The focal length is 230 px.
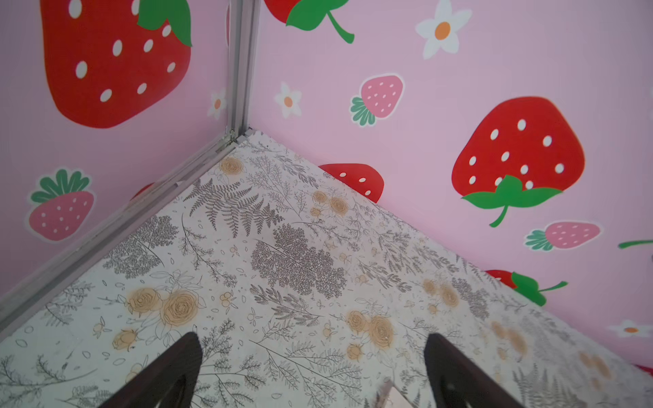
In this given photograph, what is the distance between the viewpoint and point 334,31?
13.02 inches

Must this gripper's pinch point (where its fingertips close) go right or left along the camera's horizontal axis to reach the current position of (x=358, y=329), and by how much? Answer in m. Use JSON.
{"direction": "right", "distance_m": 0.056}

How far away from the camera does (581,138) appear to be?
313mm

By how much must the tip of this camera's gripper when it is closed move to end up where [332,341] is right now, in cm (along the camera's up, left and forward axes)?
(-10.9, -1.9, 20.4)

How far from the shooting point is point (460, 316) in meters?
0.380

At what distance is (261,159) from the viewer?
434 millimetres

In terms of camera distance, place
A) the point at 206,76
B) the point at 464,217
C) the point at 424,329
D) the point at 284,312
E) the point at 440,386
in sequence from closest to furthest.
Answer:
the point at 440,386
the point at 284,312
the point at 424,329
the point at 206,76
the point at 464,217

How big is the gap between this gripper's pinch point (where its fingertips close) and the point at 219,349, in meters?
0.221

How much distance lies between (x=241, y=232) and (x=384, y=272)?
0.237 meters

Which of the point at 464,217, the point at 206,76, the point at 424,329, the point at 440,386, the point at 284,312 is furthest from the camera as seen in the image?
the point at 464,217

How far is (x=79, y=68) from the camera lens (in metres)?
0.229

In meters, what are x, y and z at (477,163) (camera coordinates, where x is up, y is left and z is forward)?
(0.074, -0.266, 0.380)

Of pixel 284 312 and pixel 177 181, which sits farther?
pixel 177 181

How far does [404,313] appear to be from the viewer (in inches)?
13.80

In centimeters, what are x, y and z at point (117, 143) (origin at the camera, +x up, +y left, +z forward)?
(8.5, 27.0, 30.6)

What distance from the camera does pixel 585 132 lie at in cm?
30.7

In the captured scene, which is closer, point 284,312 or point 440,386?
point 440,386

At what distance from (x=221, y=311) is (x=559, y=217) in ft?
1.817

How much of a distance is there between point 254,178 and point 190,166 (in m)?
0.104

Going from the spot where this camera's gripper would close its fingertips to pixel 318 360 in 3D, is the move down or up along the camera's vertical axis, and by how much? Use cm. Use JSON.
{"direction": "down", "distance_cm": 12.2}

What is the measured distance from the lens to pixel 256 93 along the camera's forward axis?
1.427 feet

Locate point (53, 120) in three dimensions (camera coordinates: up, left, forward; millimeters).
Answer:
(87, 268, 231)

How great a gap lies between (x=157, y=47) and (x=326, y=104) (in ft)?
0.810

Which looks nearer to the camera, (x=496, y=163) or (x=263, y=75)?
(x=496, y=163)

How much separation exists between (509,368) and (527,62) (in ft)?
1.345

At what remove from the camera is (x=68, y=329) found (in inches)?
9.12

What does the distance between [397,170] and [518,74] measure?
0.657 ft
